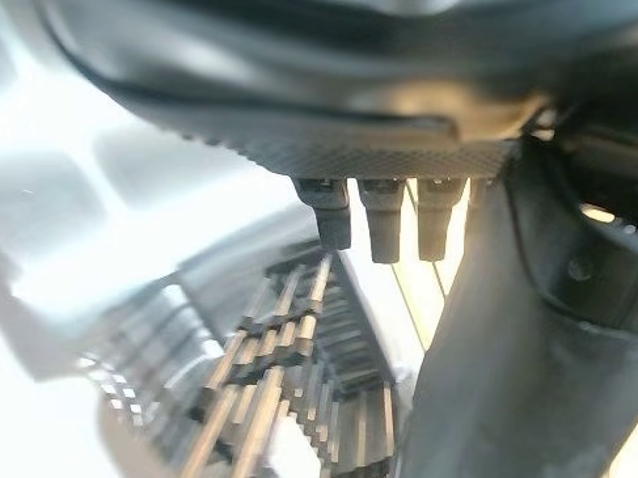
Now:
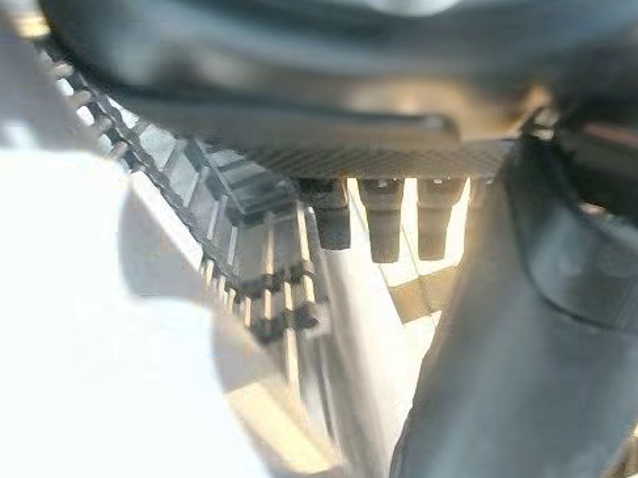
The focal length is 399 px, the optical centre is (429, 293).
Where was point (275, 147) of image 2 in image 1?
on the gripper
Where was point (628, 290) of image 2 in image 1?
on the gripper
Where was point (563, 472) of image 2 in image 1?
on the gripper
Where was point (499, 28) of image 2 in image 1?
on the gripper
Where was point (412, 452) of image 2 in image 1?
on the gripper
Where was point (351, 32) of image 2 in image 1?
on the gripper
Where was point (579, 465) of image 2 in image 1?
on the gripper
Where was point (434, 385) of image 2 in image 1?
on the gripper
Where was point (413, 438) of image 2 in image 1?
on the gripper
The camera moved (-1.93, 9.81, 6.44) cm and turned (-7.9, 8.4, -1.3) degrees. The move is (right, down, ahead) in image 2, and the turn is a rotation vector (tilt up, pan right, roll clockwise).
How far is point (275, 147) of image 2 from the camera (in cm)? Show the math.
Match in image 1: it moves with the camera, so can't triangulate
Estimated depth ≈ 6.3 cm
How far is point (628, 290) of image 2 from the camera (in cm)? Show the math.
Match in image 1: it moves with the camera, so can't triangulate
Estimated depth ≈ 4.7 cm
